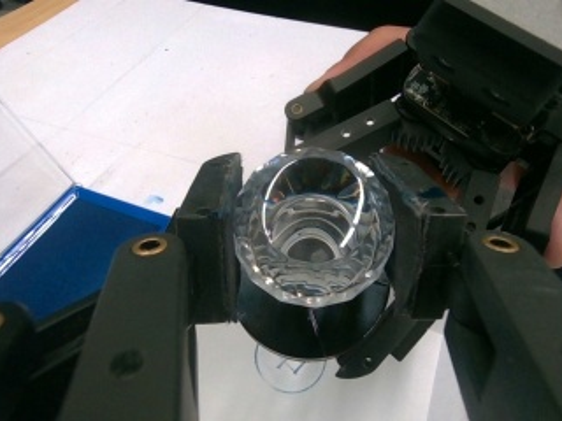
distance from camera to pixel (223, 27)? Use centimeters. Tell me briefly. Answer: In this image, the depth of pixel (223, 27) is roughly 46.2cm.
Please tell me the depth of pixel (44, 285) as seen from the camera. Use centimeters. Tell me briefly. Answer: Pixel (44, 285) is at a depth of 21.9cm.
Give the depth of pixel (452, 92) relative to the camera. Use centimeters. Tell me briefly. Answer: Pixel (452, 92) has a depth from the camera of 14.0cm.
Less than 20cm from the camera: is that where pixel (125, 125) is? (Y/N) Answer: N
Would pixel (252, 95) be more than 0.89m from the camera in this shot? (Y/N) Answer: N
